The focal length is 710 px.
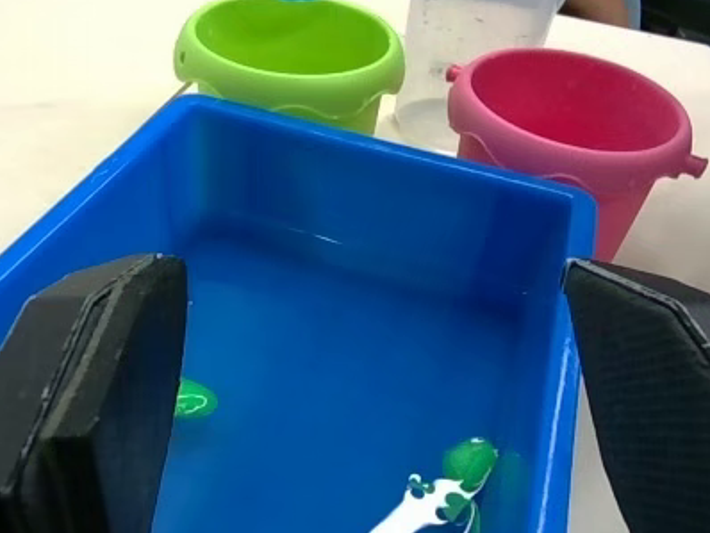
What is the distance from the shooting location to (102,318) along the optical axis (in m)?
0.07

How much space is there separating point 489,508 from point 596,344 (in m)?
0.15

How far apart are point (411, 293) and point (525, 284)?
5.2cm

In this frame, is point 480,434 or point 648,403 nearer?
point 648,403

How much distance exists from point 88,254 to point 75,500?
0.656 feet

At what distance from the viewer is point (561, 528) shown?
16.4 cm

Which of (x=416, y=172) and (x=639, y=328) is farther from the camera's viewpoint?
(x=416, y=172)

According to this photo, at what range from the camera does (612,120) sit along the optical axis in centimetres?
35.0

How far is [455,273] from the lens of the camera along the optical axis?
0.30 metres

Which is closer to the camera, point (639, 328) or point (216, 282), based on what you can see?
point (639, 328)

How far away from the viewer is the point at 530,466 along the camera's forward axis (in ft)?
0.60

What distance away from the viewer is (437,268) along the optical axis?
0.999 ft

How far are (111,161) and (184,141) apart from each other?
0.04 meters

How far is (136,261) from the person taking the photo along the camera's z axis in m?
0.08

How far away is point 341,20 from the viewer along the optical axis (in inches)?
14.23

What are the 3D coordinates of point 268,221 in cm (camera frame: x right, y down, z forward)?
(-4.0, -2.0, 31.8)

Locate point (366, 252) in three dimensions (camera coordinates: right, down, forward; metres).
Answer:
(0.004, -0.006, 0.312)

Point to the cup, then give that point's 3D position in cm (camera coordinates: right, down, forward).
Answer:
(482,13), at (6.8, -13.6, 38.4)
